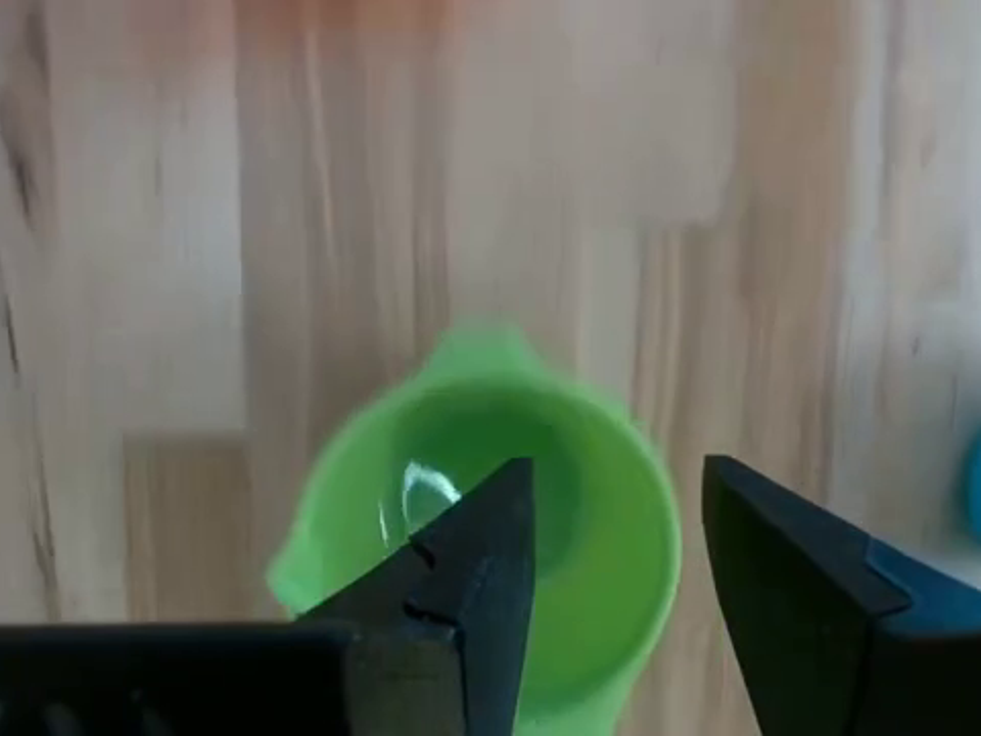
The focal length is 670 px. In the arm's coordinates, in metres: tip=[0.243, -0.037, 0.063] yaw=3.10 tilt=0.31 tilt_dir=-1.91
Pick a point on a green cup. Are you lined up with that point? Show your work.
Green cup: pixel (589, 518)
Where the gripper would land: (599, 447)
Gap right in the picture ≈ 0.002 m
Gap up in the picture ≈ -0.023 m
Picture right, in the arm's axes = (cos(yaw), sin(yaw)) = (cos(3.10), sin(3.10)) = (-0.999, 0.042)
Picture up, in the arm's axes = (-sin(yaw), cos(yaw)) = (-0.042, -0.999)
Move = gap right × picture right + gap up × picture up = 0.002 × (-0.999, 0.042) + (-0.023) × (-0.042, -0.999) = (-0.001, 0.023) m
New position = tip + move = (0.243, -0.037) + (-0.001, 0.023) = (0.242, -0.014) m
Length of the move = √((-0.001)² + 0.023²) = 0.023 m
Lined up (within 0.02 m)? 0.023 ≥ 0.02, so no
